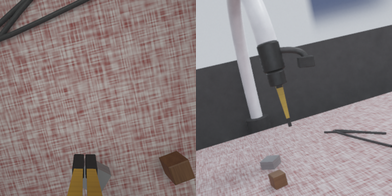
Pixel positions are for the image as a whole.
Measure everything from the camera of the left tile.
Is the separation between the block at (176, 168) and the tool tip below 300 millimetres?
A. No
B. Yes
B
